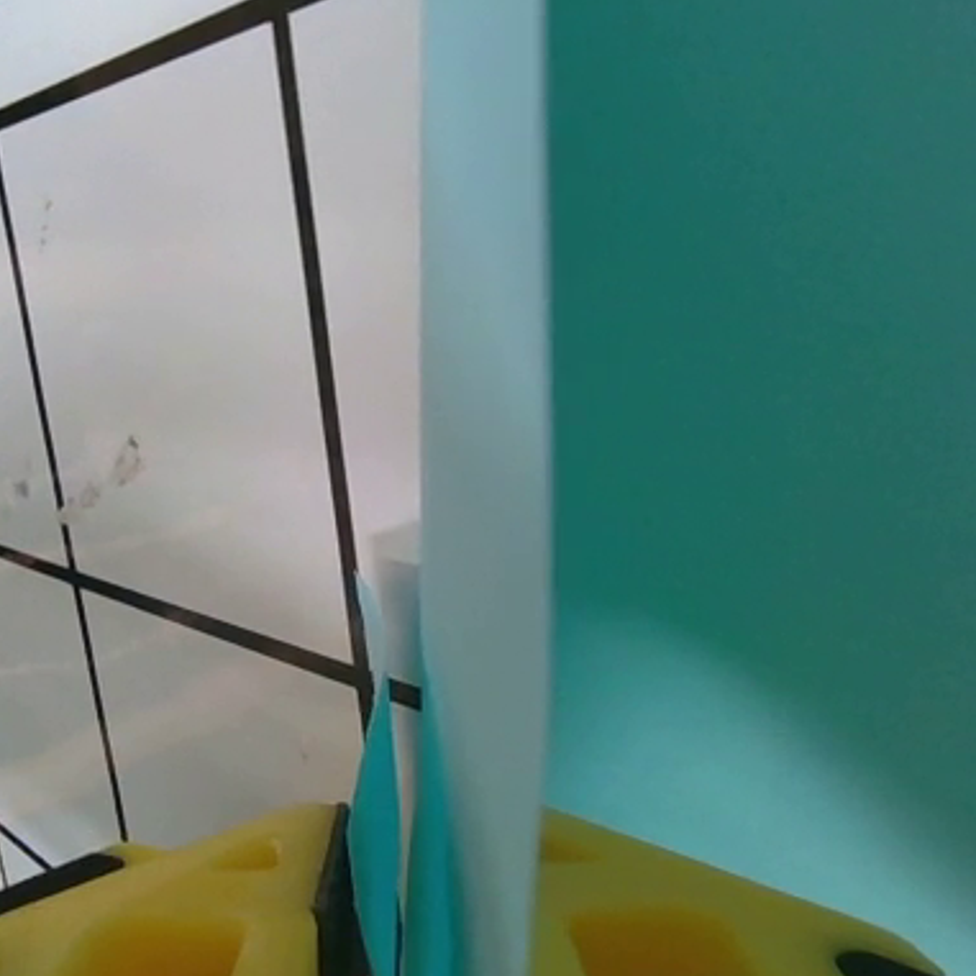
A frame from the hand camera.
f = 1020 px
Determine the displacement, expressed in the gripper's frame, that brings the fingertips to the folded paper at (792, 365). 1.4 in to the right, 1.6 in up, 0.8 in forward
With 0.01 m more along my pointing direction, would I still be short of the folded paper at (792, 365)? yep
